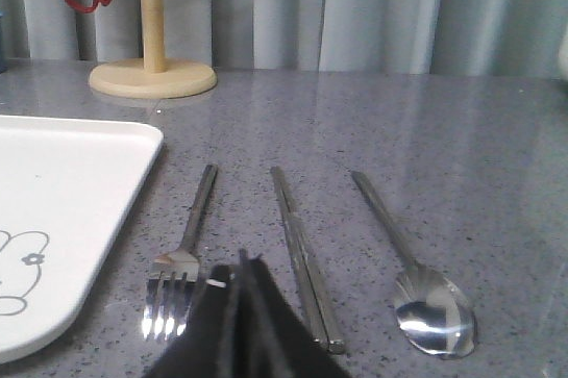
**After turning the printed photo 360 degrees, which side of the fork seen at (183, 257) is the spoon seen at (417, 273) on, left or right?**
Right

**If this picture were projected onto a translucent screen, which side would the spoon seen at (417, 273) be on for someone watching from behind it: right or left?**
Left

